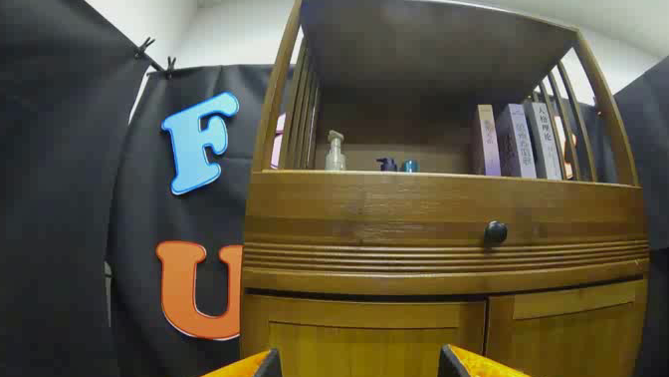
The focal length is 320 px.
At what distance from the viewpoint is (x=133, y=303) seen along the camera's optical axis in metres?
0.697

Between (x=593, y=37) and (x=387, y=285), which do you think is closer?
(x=387, y=285)

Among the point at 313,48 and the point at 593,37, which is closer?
the point at 313,48

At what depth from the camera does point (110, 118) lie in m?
0.730

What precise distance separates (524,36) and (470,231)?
1.779 feet

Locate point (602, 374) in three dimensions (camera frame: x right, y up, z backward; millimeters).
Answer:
(335, -264, -225)

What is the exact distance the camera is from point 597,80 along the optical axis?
41.7 cm

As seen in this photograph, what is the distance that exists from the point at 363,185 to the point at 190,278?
0.626m

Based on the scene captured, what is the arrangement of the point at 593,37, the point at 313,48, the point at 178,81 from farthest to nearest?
1. the point at 593,37
2. the point at 178,81
3. the point at 313,48

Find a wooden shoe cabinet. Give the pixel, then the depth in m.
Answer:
(434, 246), 0.300 m

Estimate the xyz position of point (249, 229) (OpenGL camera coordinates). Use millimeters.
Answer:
(-89, -47, -320)

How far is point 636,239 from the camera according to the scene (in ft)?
0.889

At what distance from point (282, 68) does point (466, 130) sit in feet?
1.684

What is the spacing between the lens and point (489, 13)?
488 millimetres

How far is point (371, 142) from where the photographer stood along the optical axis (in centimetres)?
77.0

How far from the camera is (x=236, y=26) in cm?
167.5

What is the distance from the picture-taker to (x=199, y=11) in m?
1.749

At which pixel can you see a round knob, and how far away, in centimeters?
(497,234), 28.8 centimeters

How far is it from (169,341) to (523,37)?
1.199 meters
